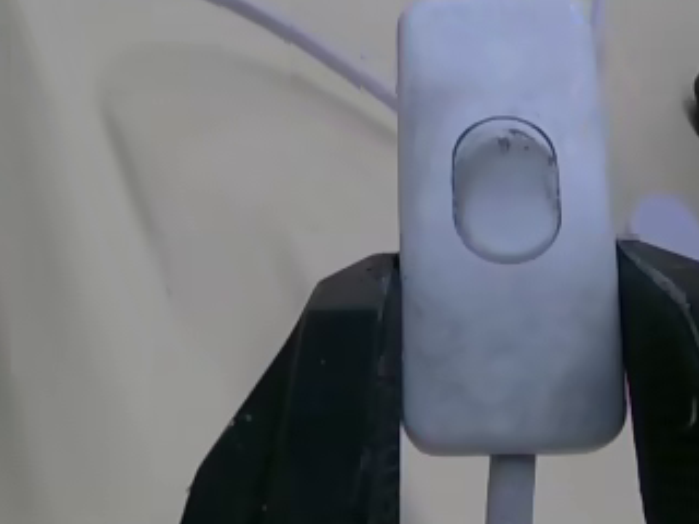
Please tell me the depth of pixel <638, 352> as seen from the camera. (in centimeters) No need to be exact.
Around 8 centimeters.
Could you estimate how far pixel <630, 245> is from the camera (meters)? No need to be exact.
Roughly 0.09 meters from the viewpoint.
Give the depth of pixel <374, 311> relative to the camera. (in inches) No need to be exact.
Its depth is about 3 inches.
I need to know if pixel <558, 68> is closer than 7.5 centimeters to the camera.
no
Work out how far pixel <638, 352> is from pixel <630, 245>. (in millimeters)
13 millimeters
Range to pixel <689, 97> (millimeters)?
It's about 370 millimeters away.
